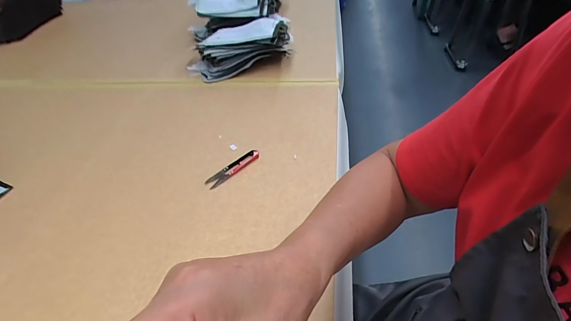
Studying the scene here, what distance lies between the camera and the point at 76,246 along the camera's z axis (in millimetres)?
460

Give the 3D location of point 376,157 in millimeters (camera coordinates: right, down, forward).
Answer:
(104, -3, 364)

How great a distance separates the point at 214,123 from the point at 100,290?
348 millimetres

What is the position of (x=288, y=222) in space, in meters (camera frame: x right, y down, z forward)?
(0.004, 0.089, 0.458)

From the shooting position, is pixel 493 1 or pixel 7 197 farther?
pixel 493 1

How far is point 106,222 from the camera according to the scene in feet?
1.582

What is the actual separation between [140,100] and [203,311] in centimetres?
65.8

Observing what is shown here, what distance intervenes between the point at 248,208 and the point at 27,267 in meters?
0.315

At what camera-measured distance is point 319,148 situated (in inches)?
22.01

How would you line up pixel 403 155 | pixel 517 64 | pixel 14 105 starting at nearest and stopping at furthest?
pixel 517 64
pixel 403 155
pixel 14 105

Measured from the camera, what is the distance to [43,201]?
523 millimetres

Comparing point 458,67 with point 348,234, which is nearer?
point 348,234

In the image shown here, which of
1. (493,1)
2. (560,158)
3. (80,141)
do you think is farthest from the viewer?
(493,1)

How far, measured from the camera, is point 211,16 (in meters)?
0.886

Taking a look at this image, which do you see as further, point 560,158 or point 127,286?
point 127,286

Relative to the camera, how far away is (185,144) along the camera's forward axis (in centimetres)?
59.8

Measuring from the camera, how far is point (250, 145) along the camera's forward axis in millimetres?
582

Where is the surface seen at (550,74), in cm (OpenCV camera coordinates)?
(17.7, -5.8, 21.2)

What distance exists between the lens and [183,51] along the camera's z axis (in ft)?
2.927

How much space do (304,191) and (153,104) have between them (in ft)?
1.332

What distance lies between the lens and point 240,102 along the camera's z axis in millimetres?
694

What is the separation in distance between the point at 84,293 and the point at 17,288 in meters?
0.096

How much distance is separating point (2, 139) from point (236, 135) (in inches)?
19.36
